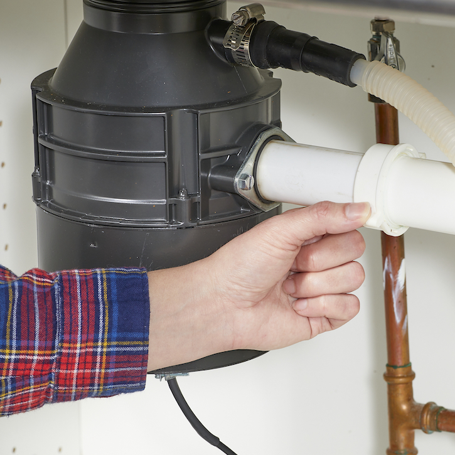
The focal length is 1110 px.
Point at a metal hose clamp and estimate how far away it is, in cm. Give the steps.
Location: (243, 32)
Edges: (235, 63), (250, 3)
Size in pixels = sqrt((250 - 235)^2 + (63 - 3)^2) = 62 px
Physical size ≈ 4.0 cm
Depth = focal length * physical size / size in pixels = 1110 * 4.0 / 62 = 71.6 cm
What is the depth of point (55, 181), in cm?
75.3
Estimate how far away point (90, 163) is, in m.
0.729
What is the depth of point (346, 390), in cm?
107.6
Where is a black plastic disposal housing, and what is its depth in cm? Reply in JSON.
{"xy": [143, 139], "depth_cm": 71.5}
